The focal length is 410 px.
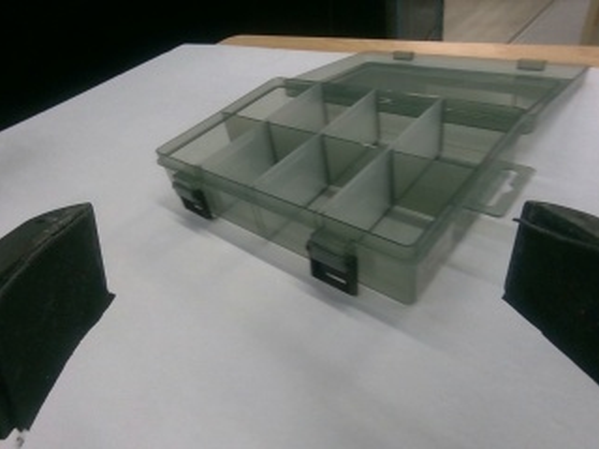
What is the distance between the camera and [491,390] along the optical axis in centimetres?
15.5

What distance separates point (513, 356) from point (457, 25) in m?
2.747

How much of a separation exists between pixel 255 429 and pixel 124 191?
231mm

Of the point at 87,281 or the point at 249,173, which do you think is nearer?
the point at 87,281

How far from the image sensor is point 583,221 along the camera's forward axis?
7.4cm

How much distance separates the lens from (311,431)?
15.5cm

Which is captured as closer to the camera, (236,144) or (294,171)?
(294,171)

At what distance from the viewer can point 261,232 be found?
0.805 ft

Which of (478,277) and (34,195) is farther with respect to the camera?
(34,195)

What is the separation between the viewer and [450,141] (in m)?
0.264

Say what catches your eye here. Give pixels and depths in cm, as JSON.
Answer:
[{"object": "box", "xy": [365, 169], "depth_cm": 21.5}]

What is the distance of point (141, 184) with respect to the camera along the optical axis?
327mm

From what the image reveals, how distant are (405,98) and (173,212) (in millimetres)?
178

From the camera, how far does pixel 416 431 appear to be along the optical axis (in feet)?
0.488

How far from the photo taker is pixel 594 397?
5.80 inches

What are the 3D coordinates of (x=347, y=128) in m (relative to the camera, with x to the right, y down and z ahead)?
(0.031, -0.065, 0.275)

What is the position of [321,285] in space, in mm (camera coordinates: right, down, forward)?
(11, 31, 211)
